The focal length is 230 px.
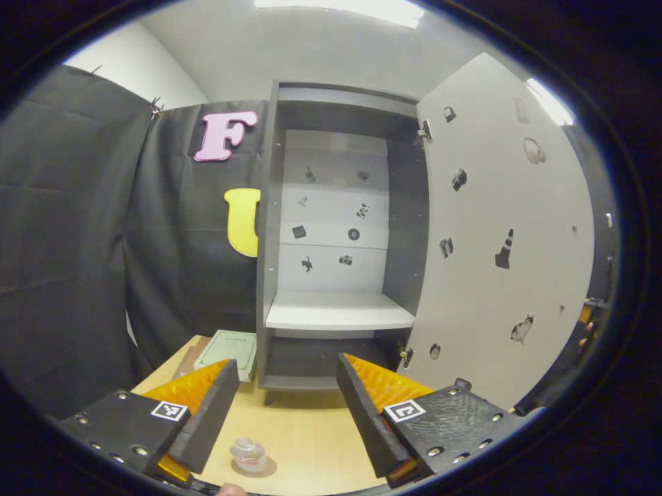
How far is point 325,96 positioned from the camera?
16.10 inches

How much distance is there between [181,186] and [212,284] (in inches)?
20.64

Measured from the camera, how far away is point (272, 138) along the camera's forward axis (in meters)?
0.383

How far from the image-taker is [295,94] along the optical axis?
0.398m

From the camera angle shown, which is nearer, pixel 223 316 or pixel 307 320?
pixel 307 320

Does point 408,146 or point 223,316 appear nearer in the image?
point 408,146

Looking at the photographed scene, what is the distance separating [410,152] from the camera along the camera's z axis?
544 mm

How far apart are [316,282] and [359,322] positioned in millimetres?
280

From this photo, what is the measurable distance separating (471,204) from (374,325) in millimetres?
356

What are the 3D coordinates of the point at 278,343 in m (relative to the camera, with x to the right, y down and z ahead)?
(-0.167, 0.375, 0.676)

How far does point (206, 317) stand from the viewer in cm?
82.4

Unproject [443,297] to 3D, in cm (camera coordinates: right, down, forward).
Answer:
(23.1, 10.8, 39.6)

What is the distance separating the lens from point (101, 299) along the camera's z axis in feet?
1.624

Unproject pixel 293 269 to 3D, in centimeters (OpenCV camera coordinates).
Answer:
(-12.4, 8.2, 72.0)

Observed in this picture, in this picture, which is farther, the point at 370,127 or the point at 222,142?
the point at 222,142

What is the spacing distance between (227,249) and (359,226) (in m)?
0.533

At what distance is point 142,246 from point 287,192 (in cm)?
70.9

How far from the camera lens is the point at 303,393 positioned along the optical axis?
0.579 metres

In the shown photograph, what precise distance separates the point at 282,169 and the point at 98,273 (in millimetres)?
867

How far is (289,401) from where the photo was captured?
521 mm

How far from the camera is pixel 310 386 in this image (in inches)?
18.39
